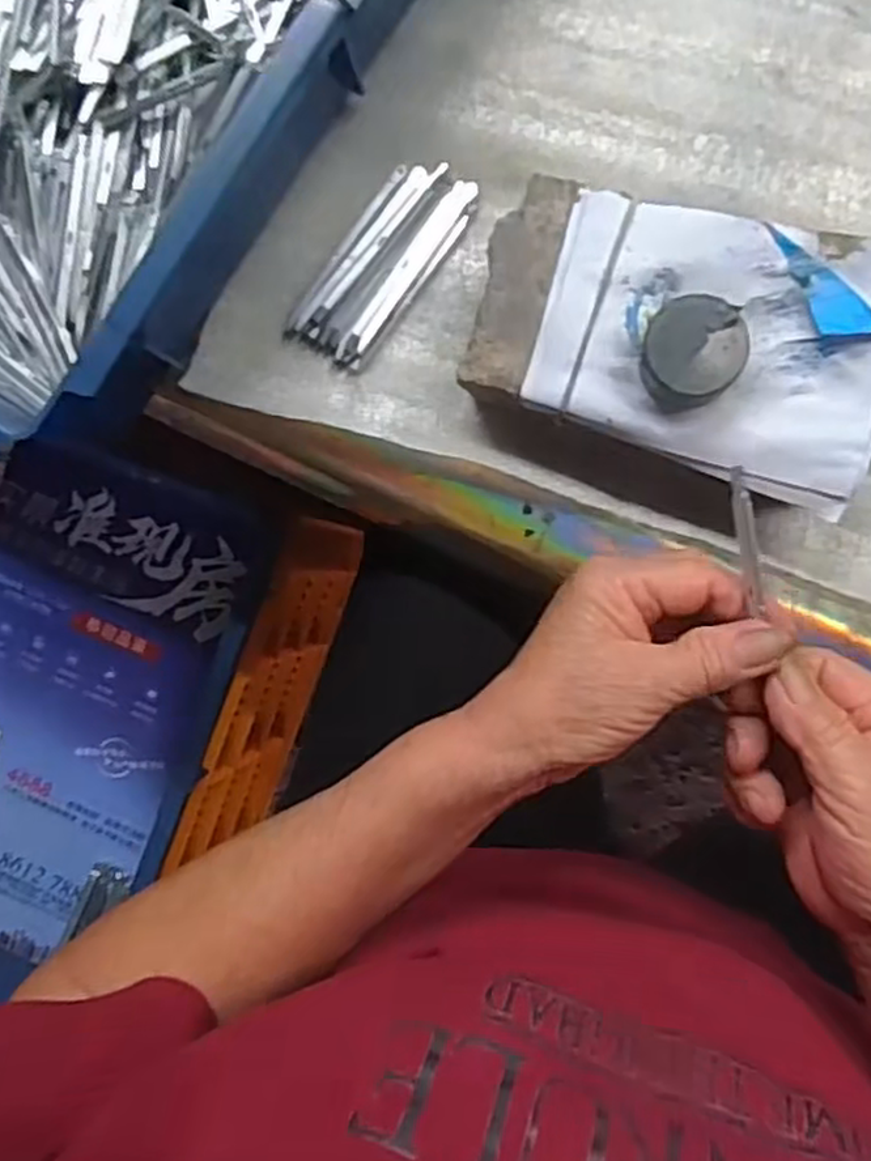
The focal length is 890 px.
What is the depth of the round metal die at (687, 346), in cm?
34.4
